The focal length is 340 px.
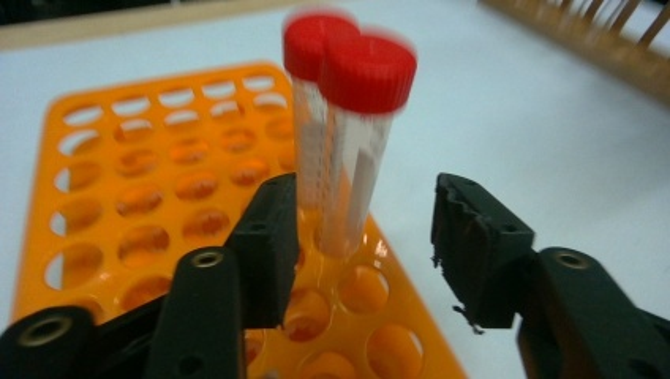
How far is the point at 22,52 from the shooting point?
0.929ft

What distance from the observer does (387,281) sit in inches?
4.78

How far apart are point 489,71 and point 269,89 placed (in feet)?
0.72

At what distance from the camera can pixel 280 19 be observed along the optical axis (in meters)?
0.35

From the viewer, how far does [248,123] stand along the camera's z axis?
6.73 inches

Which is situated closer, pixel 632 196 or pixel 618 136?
pixel 632 196

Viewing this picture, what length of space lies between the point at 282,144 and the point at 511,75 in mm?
251

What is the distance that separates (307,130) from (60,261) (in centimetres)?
10.0

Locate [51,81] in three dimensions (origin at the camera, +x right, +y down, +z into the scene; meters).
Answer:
(-0.217, -0.083, 0.260)

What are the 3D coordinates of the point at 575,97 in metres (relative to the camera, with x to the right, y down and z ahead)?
(0.210, -0.080, 0.295)

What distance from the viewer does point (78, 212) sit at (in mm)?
134

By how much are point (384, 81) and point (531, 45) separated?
366 mm

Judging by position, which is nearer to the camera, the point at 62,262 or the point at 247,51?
the point at 62,262

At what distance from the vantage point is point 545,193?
219mm

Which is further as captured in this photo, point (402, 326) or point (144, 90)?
point (144, 90)

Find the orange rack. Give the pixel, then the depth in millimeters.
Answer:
(143, 229), 130 millimeters

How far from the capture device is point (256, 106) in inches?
7.20

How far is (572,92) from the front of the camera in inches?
11.78
